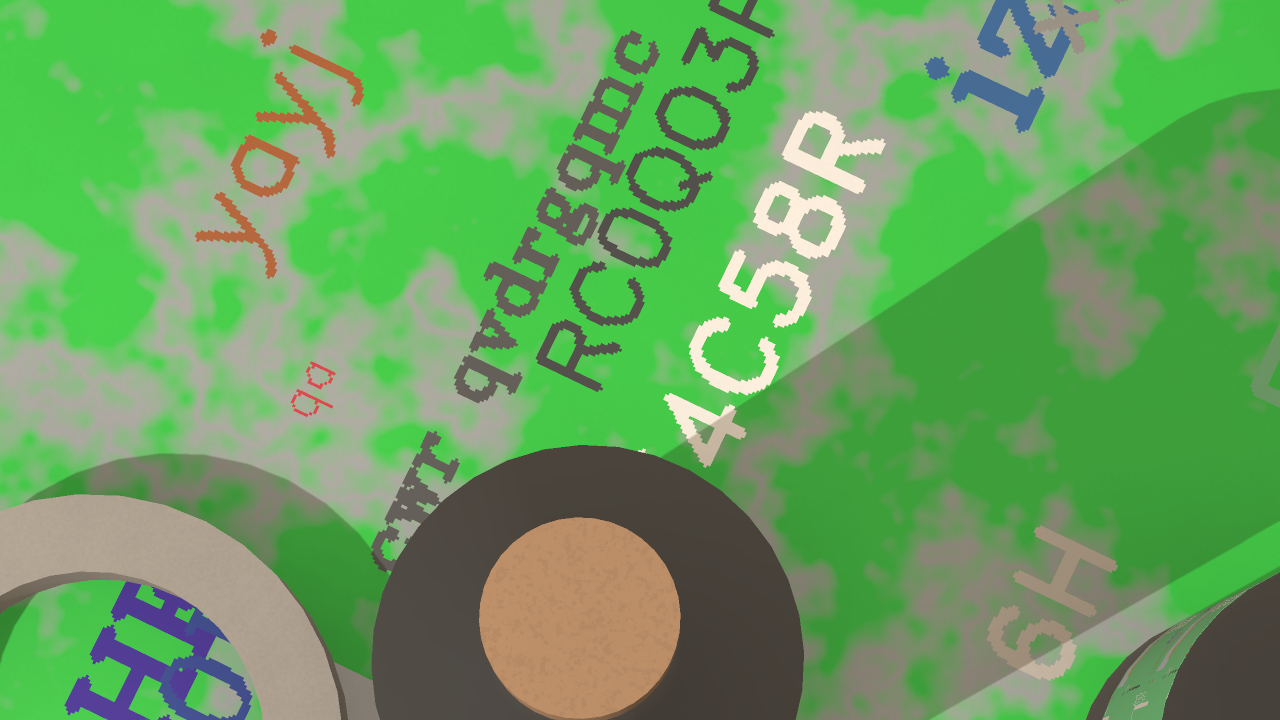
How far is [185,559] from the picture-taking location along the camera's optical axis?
3.005 feet

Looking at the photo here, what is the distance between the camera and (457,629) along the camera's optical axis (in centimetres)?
71.4

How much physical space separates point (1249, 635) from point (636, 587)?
15.0 centimetres

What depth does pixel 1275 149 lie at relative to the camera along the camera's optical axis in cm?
95.2

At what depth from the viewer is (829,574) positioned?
94.0cm

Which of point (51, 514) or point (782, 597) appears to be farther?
point (51, 514)

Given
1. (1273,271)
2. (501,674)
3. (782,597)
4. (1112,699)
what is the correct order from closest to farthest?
(501,674) < (782,597) < (1112,699) < (1273,271)

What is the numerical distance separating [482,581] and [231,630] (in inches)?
8.34

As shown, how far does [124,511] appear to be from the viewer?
3.009 feet

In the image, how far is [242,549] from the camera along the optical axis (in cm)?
91.6

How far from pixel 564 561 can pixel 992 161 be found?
1.095ft

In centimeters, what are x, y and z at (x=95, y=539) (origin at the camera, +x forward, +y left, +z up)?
(91.6, 11.7, -3.8)

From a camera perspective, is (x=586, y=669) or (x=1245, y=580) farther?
(x=1245, y=580)

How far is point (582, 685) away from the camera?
25.05 inches

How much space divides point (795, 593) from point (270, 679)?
4.61 inches

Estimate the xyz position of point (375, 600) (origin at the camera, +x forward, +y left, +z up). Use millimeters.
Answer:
(939, 58, -53)

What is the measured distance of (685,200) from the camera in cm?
95.0
